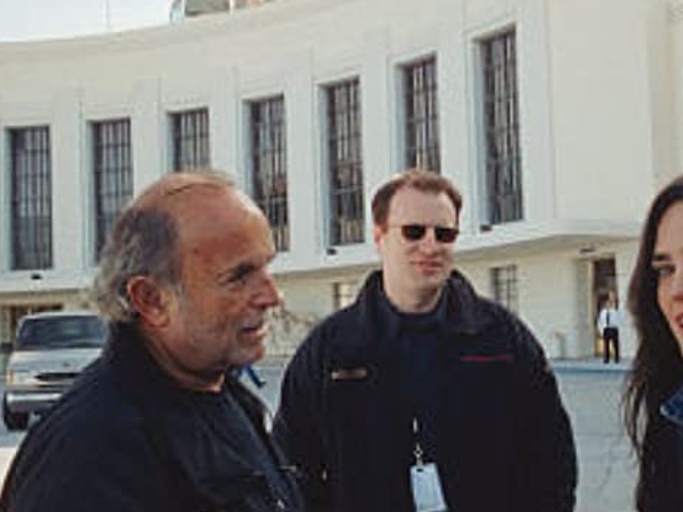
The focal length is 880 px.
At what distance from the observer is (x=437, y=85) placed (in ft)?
109

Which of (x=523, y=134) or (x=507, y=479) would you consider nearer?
(x=507, y=479)

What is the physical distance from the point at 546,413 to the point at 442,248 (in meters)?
0.64

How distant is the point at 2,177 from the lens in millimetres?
43281

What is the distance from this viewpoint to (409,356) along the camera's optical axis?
2658 mm

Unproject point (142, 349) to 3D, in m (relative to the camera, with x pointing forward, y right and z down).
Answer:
(1.58, -0.35, 0.17)

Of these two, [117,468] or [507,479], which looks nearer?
[117,468]

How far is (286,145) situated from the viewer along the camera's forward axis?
126ft

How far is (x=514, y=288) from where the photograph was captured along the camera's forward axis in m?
30.3

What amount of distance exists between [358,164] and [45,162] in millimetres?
16221

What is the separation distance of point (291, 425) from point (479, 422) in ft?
1.98

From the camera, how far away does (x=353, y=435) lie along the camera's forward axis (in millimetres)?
2596

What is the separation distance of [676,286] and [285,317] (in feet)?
121

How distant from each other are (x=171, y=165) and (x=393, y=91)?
41.4ft

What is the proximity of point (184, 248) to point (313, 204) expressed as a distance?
35556mm

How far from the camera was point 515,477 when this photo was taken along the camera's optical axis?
2668mm

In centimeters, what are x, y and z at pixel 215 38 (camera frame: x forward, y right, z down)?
(4051, -549, -963)

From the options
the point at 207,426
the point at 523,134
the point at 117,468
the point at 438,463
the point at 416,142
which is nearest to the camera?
the point at 117,468

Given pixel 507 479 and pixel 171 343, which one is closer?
pixel 171 343

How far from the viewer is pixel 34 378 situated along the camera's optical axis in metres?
15.1

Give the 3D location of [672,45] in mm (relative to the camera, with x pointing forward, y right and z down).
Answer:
(24798, 9573, -6093)

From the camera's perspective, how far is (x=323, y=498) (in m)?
2.74

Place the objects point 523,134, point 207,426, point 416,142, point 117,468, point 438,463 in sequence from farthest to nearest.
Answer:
point 416,142 → point 523,134 → point 438,463 → point 207,426 → point 117,468
